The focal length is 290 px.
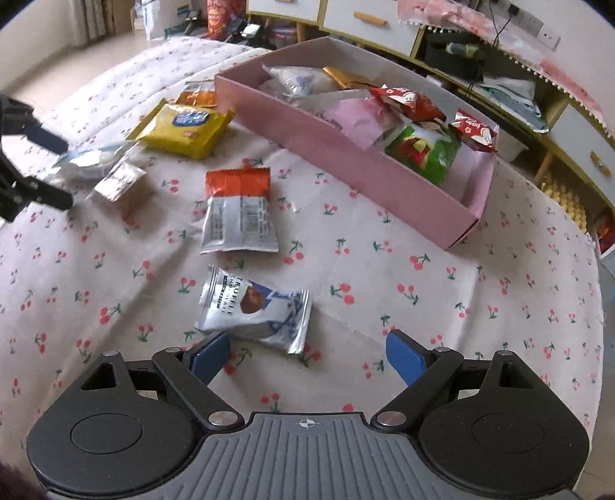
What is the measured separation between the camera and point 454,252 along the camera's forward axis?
8.17 inches

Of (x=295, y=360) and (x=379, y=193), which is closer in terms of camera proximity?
(x=295, y=360)

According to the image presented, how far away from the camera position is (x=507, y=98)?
0.655 metres

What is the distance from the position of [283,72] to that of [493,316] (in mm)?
277

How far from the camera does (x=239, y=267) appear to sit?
0.177 meters

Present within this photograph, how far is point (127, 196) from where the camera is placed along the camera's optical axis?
17.1 cm

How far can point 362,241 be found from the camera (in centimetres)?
20.0

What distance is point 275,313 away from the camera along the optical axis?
0.506 ft

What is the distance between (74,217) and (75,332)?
0.329ft

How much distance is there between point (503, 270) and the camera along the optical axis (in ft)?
0.677

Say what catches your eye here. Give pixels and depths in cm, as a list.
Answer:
- pink box [384,169]: 19.0 cm
- truffle packet [254,308]: 15.3 cm

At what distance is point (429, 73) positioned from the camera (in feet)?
2.637

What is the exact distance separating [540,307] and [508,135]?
3.035 feet

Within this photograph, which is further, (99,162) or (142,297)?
(99,162)

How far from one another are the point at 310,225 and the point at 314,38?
46.62 inches

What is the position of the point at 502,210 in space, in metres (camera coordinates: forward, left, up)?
(0.243, -0.200, 0.057)

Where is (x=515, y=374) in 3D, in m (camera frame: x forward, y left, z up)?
(0.069, -0.065, -0.034)
